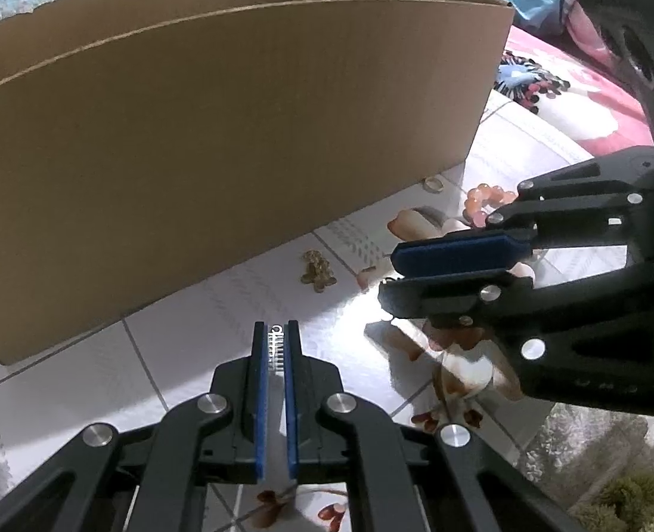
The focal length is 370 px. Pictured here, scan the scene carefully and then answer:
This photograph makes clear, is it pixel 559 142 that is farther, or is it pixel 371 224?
pixel 559 142

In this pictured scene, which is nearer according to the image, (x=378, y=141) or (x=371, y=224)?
(x=378, y=141)

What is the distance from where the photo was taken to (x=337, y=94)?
0.400ft

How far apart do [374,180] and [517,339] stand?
11.1 cm

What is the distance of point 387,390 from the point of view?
5.37 inches

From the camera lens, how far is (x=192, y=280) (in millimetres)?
153

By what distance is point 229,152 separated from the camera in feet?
0.367

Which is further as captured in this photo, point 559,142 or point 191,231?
point 559,142

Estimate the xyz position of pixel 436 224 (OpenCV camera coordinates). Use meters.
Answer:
(0.060, -0.022, 0.195)

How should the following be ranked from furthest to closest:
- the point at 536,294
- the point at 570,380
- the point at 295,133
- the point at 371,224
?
the point at 371,224, the point at 295,133, the point at 536,294, the point at 570,380

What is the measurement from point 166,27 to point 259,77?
0.035 metres

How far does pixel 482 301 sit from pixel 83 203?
129mm

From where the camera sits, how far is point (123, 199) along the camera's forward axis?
10.0cm

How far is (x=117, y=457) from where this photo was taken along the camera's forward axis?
59mm

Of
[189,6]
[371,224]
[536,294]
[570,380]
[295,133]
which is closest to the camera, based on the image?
[570,380]

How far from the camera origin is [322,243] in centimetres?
17.8

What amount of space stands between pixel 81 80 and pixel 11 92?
0.73 inches

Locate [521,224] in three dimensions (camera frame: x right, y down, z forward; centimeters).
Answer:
(8.0, -1.6, 13.4)

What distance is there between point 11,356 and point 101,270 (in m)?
0.068

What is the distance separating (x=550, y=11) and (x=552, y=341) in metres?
0.675

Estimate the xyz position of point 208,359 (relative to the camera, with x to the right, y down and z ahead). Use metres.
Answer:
(-0.046, 0.038, 0.136)

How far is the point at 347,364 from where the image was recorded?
0.142 m

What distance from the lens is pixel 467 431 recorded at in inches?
2.80
